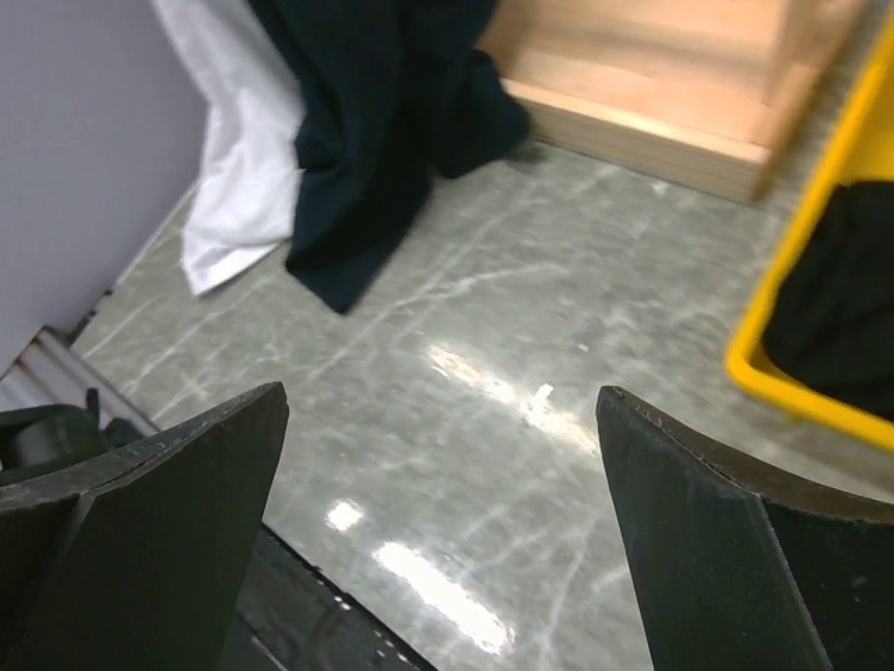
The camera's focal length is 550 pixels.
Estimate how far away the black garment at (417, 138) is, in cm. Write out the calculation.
Actual size ≈ 21.2 cm
Endpoints: (298, 156), (527, 123)
Apparent size = sqrt((527 - 298)^2 + (156 - 123)^2) = 231 px
Depth = focal length * actual size / apparent size = 550 * 21.2 / 231 = 50.5 cm
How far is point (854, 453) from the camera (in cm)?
34.9
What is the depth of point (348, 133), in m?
0.451
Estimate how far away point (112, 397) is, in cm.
56.3
